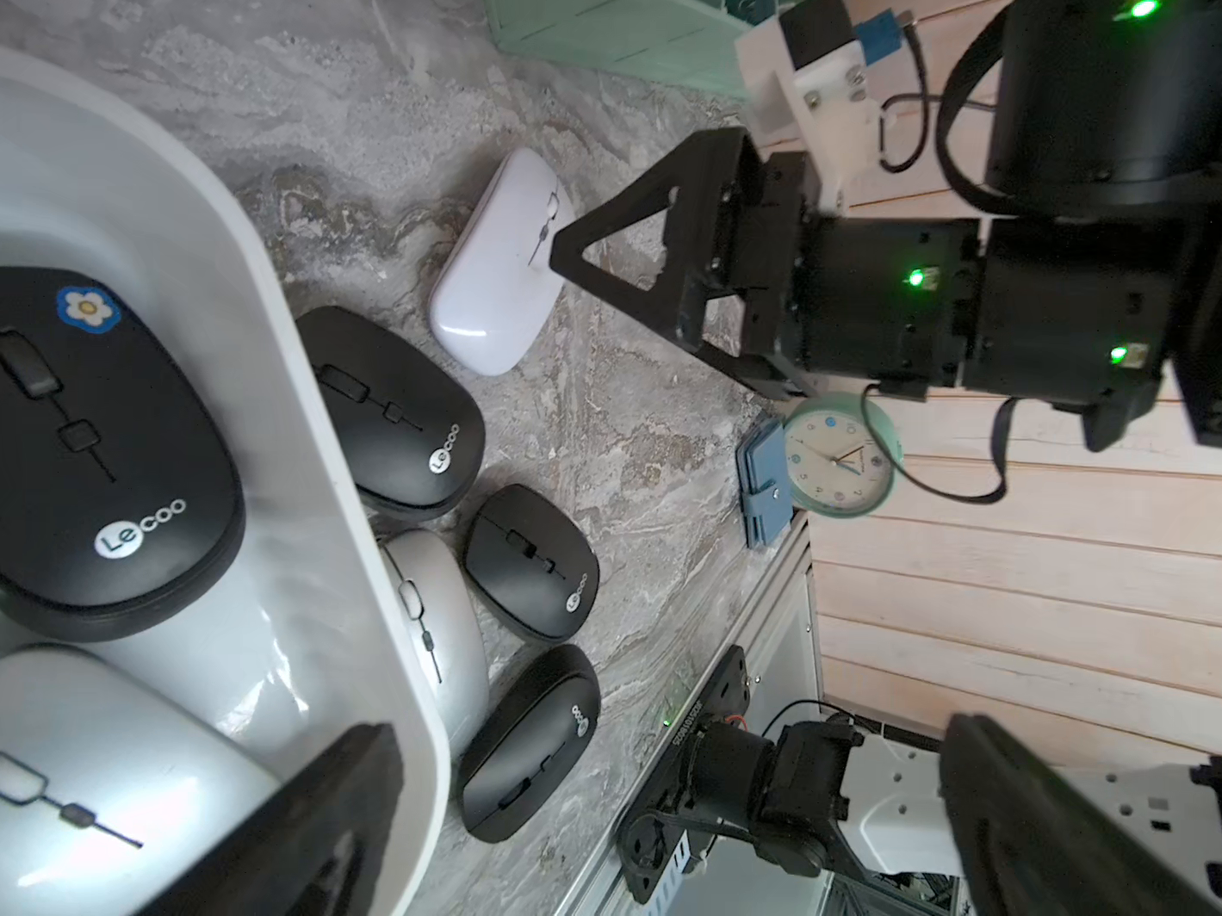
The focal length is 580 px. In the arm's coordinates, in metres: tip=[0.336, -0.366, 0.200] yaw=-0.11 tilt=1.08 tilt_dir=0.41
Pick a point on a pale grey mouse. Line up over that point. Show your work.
Pale grey mouse: pixel (43, 792)
Where the gripper would land: (228, 581)
Gap right in the picture: about -0.041 m
Gap up in the picture: about -0.041 m
Picture right, in the arm's axes = (cos(yaw), sin(yaw)) = (cos(-0.11), sin(-0.11)) = (0.994, -0.110)
Picture up, in the arm's axes = (-sin(yaw), cos(yaw)) = (0.110, 0.994)
Move = gap right * picture right + gap up * picture up = -0.041 * (0.994, -0.110) + (-0.041) * (0.110, 0.994) = (-0.045, -0.036) m
New position = tip + move = (0.336, -0.366) + (-0.045, -0.036) = (0.291, -0.402) m
Length of the move = sqrt((-0.045)^2 + (-0.036)^2) = 0.058 m
Already lined up (within 0.02 m)? 0.058 >= 0.02, so no
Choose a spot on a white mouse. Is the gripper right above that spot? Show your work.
White mouse: pixel (497, 289)
Where the gripper would land: (228, 581)
Gap right in the picture: about 0.104 m
Gap up in the picture: about 0.099 m
Picture right, in the arm's axes = (cos(yaw), sin(yaw)) = (cos(-0.11), sin(-0.11)) = (0.994, -0.110)
Picture up, in the arm's axes = (-sin(yaw), cos(yaw)) = (0.110, 0.994)
Move = gap right * picture right + gap up * picture up = 0.104 * (0.994, -0.110) + 0.099 * (0.110, 0.994) = (0.114, 0.087) m
New position = tip + move = (0.336, -0.366) + (0.114, 0.087) = (0.450, -0.279) m
Length of the move = sqrt(0.114^2 + 0.087^2) = 0.143 m
Lined up (within 0.02 m)? 0.143 >= 0.02, so no
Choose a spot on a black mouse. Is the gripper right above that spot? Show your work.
Black mouse: pixel (531, 741)
Where the gripper would land: (228, 581)
Gap right in the picture: about 0.130 m
Gap up in the picture: about -0.109 m
Picture right, in the arm's axes = (cos(yaw), sin(yaw)) = (cos(-0.11), sin(-0.11)) = (0.994, -0.110)
Picture up, in the arm's axes = (-sin(yaw), cos(yaw)) = (0.110, 0.994)
Move = gap right * picture right + gap up * picture up = 0.130 * (0.994, -0.110) + (-0.109) * (0.110, 0.994) = (0.117, -0.123) m
New position = tip + move = (0.336, -0.366) + (0.117, -0.123) = (0.453, -0.489) m
Length of the move = sqrt(0.117^2 + (-0.123)^2) = 0.170 m
Lined up (within 0.02 m)? 0.170 >= 0.02, so no
